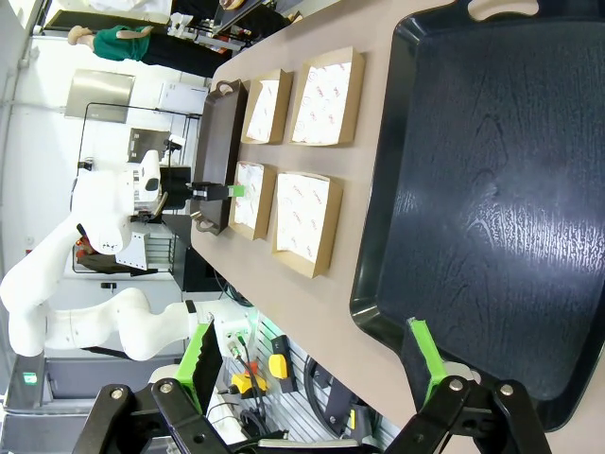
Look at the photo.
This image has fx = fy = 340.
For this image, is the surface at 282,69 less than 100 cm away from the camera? Yes.
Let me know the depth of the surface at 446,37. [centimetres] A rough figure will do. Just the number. 32
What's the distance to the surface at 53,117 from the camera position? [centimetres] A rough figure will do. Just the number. 287
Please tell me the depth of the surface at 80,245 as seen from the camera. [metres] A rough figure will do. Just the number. 3.36
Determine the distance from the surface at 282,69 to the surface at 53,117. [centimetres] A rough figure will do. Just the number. 368
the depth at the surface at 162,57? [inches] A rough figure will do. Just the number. 88
